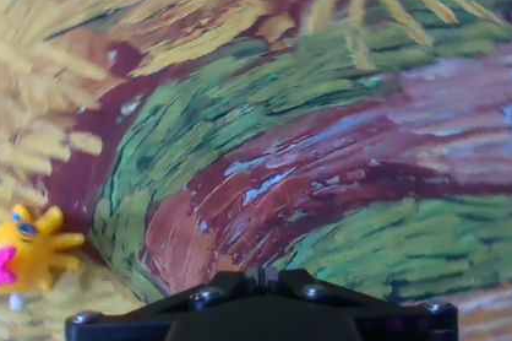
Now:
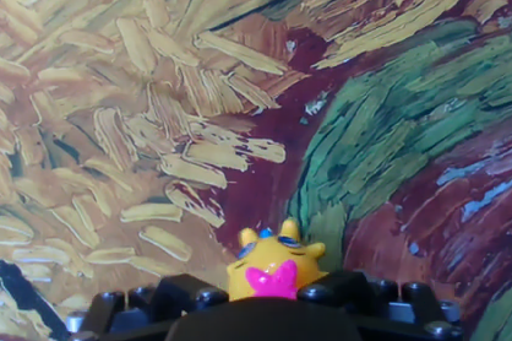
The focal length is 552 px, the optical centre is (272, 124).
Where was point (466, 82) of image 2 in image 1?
[255, 91]
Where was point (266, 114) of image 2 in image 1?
[87, 113]
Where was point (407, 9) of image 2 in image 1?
[211, 28]
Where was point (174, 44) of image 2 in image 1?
[11, 51]
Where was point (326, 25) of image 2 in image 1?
[142, 39]
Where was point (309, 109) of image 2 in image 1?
[124, 110]
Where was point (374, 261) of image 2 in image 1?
[170, 235]
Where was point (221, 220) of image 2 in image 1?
[45, 199]
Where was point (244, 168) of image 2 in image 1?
[66, 158]
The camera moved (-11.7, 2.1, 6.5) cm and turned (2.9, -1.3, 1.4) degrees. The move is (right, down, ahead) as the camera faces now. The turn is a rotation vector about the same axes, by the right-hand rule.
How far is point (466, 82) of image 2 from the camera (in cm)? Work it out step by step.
Same point in image 1: (255, 91)
Lens distortion: small
Without the rotation = (255, 91) rotated by (-2.9, 1.3, -1.4) degrees = (267, 119)
Parallax in x = 267 - 466 = -199 px
Pixels from centre = 267 - 272 = -5 px
Depth = (focal length · move right - pixels from centre · move ahead) / parallax = (552 · (-11.7) - (-5) · 6.5) / (-199) = (-6458.4 - (-32.5)) / (-199) = -6425.9 / (-199) = 32.3 cm
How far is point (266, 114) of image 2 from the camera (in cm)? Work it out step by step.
Same point in image 1: (87, 113)
Lens distortion: small
Without the rotation = (87, 113) rotated by (-2.9, 1.3, -1.4) degrees = (101, 145)
Parallax in x = 101 - 266 = -165 px
Pixels from centre = 101 - 272 = -171 px
Depth = (focal length · move right - pixels from centre · move ahead) / parallax = (552 · (-11.7) - (-171) · 6.5) / (-165) = (-6458.4 - (-1111.5)) / (-165) = -5346.9 / (-165) = 32.4 cm
